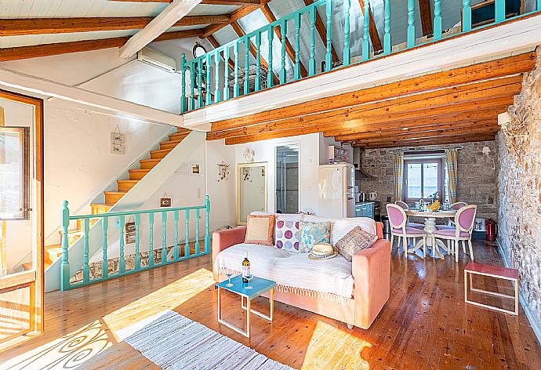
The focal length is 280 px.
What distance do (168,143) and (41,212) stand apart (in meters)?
3.63

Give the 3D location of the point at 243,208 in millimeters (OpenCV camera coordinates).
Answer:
(-685, 606, 7094)

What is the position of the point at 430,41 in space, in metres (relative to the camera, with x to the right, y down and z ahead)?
(1.58, -1.42, 2.76)

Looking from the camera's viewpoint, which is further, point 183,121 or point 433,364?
point 183,121

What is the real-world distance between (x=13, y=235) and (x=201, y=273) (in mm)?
2272

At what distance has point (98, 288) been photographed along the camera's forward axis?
354cm

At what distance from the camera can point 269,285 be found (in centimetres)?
254

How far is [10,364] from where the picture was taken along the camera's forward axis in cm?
205

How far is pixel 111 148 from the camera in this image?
5277 mm

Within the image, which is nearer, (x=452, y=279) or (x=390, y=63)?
(x=390, y=63)

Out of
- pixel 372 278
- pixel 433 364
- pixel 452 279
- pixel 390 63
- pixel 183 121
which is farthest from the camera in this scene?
pixel 183 121

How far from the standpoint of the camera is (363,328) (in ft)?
8.27

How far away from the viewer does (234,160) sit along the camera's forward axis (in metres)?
7.23

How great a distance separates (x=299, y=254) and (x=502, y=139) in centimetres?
466

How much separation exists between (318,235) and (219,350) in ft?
5.31

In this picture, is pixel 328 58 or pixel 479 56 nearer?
pixel 479 56

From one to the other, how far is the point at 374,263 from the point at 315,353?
0.93 meters

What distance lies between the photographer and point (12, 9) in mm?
2648

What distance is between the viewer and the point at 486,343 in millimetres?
2326

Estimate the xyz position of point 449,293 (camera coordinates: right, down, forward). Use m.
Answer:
(2.20, 1.33, 3.43)

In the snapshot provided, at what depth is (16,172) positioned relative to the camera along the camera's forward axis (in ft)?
7.85

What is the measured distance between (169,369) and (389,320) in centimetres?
203

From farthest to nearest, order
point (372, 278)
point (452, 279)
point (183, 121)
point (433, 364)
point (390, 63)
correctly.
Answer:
point (183, 121) → point (452, 279) → point (390, 63) → point (372, 278) → point (433, 364)
